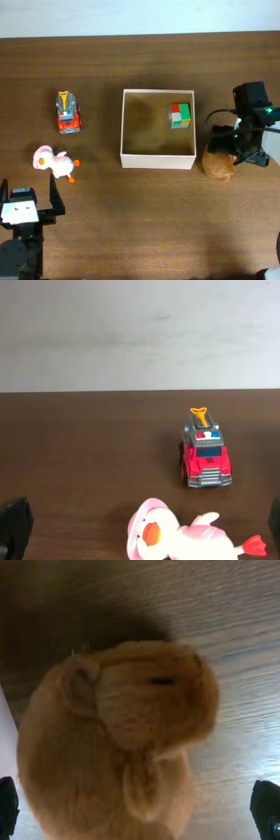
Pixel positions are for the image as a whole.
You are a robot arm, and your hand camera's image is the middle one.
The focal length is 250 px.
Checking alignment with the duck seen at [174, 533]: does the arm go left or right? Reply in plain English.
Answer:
To bring the tool in line with the duck seen at [174, 533], nudge it right.
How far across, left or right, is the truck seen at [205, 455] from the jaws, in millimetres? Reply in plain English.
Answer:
Measured sideways from the fingers, the position of the truck seen at [205, 455] is 68 millimetres right.
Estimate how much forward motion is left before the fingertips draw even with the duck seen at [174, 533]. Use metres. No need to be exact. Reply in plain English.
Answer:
The gripper's remaining advance to be level with the duck seen at [174, 533] is 0.10 metres.
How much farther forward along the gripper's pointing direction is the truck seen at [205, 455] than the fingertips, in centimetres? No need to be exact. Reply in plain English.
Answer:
Depth-wise, along the approach, the truck seen at [205, 455] lies in front of the fingers by 20 centimetres.
